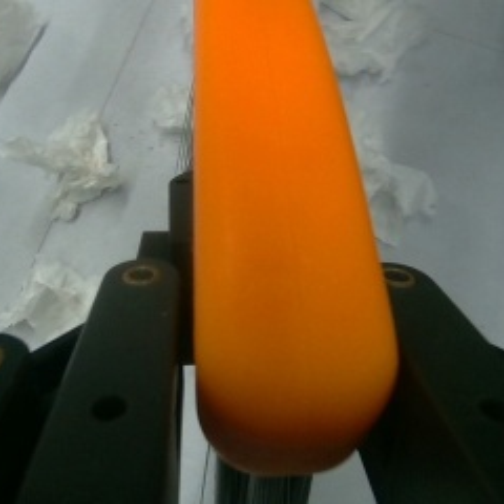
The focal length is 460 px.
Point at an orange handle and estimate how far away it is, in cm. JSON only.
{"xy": [295, 330], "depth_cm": 6.6}
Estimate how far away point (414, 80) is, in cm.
21.1
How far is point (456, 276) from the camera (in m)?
0.19
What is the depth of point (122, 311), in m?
0.07
